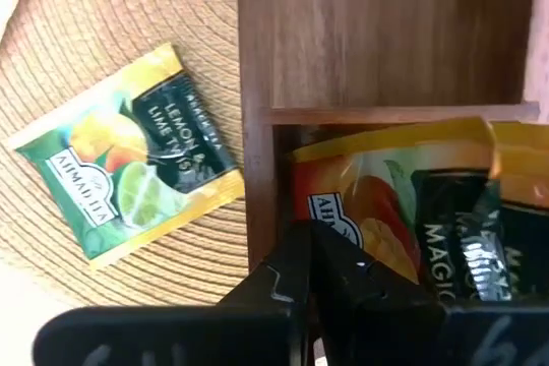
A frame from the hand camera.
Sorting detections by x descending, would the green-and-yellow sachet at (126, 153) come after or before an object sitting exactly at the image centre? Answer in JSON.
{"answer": "after"}
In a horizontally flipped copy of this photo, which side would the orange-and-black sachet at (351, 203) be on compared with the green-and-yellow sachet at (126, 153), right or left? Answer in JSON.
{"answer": "left"}
